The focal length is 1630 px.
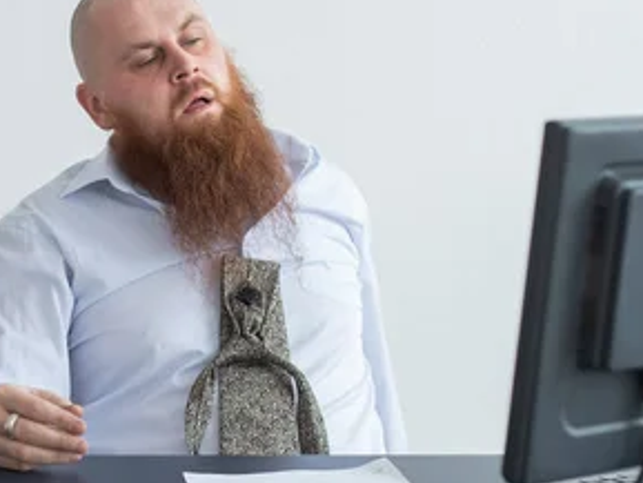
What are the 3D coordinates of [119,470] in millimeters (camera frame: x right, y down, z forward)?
(-217, 245, 1753)

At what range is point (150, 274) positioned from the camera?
232 cm

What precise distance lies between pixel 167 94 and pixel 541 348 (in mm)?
1289

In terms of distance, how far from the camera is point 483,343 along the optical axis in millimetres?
3371

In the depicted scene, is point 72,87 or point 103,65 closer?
point 103,65

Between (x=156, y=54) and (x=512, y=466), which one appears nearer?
(x=512, y=466)

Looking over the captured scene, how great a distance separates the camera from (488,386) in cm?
339

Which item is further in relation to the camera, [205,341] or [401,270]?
[401,270]

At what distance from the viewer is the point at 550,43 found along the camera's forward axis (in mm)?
3307

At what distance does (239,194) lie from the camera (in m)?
2.40

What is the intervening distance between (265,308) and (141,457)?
1.60ft

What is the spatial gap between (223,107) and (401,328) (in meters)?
0.96

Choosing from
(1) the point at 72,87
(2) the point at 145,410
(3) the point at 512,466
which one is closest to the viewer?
(3) the point at 512,466

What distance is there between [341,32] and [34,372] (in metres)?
1.25

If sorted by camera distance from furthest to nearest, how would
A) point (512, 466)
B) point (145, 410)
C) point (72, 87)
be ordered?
point (72, 87)
point (145, 410)
point (512, 466)

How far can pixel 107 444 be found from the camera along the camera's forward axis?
2.25 m

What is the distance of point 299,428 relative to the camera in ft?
7.28

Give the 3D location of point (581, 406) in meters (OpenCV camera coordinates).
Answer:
(0.22, 0.14, 1.37)

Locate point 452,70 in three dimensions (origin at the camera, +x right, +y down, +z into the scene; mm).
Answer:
(263, -343, 3271)

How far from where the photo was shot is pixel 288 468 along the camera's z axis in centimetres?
177

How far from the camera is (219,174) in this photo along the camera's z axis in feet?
7.82

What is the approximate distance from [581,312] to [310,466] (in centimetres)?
53

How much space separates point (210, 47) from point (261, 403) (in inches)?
24.3
